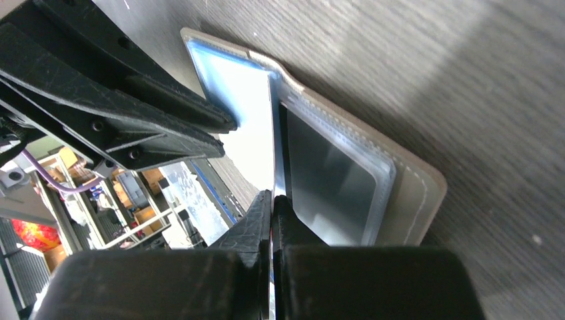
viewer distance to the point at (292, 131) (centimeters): 12.9
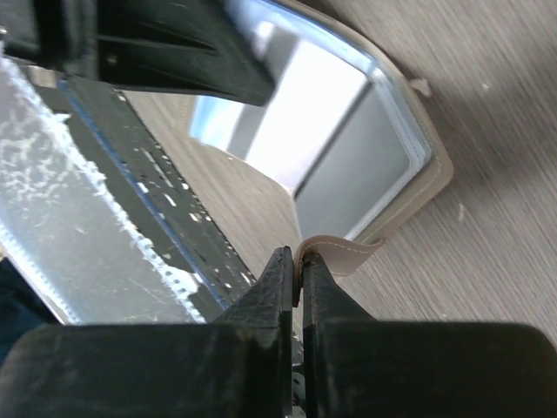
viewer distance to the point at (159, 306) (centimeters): 42.9
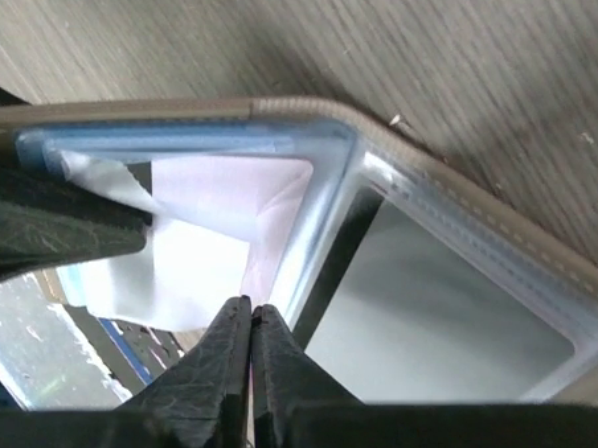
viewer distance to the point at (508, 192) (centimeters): 11.4
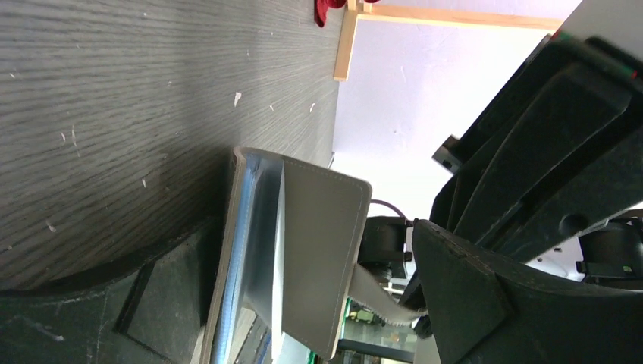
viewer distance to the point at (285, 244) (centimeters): 16.9
